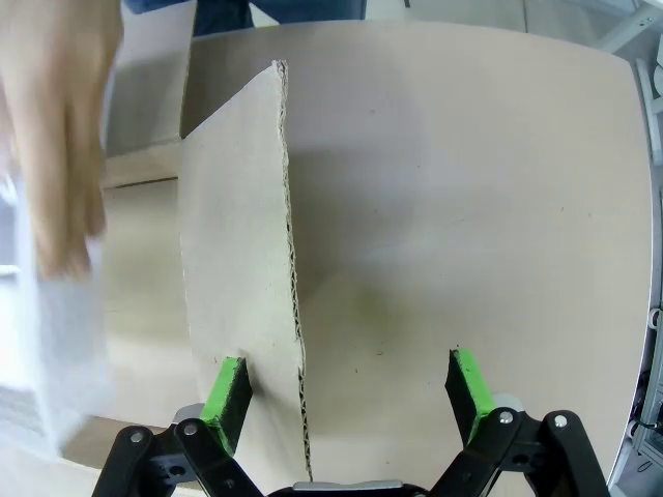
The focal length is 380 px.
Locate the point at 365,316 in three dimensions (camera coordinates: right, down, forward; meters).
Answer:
(0.028, 0.051, 0.316)

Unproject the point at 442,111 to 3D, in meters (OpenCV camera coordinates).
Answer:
(0.097, -0.127, 0.303)

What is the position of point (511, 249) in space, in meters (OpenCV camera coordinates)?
(0.157, -0.006, 0.304)

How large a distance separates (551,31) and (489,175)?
1328 millimetres

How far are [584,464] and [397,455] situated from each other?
0.289 metres

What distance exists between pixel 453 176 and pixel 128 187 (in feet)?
0.985

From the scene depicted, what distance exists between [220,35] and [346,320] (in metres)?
0.297

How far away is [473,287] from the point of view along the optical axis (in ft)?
1.011

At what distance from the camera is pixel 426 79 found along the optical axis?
0.302 metres

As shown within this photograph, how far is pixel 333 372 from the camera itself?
320 mm

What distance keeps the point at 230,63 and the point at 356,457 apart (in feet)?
1.288

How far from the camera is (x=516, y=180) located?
30.1 cm

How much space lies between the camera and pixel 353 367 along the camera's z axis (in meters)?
0.318

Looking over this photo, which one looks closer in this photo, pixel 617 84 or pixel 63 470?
pixel 617 84

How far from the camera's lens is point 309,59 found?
0.309 meters

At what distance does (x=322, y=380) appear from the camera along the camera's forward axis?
1.053 ft

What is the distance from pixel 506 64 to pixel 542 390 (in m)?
0.314

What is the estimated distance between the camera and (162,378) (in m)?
0.330

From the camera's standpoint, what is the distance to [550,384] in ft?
1.007
